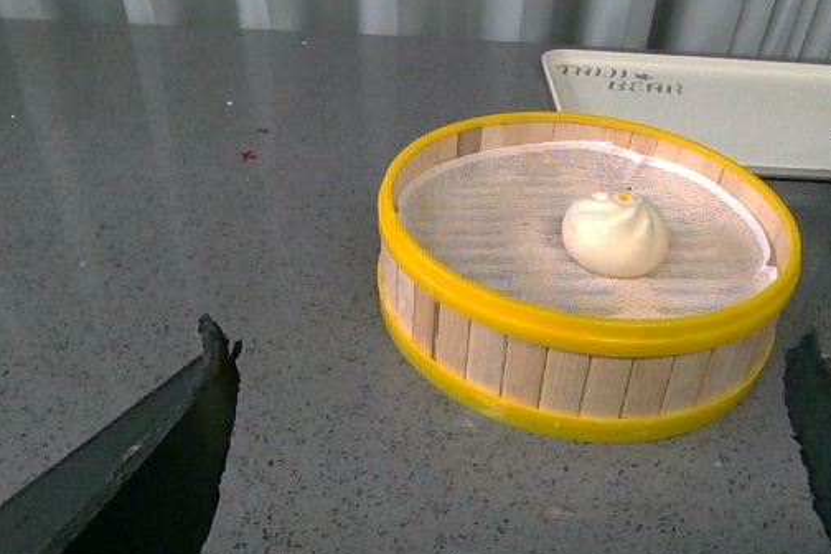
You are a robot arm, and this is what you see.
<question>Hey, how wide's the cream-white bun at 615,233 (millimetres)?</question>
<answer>56 mm</answer>
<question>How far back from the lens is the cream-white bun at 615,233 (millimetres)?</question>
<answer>343 mm</answer>
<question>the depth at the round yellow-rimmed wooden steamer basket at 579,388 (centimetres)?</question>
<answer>27.9 cm</answer>
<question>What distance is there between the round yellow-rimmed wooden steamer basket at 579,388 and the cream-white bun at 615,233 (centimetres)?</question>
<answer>9.7 cm</answer>
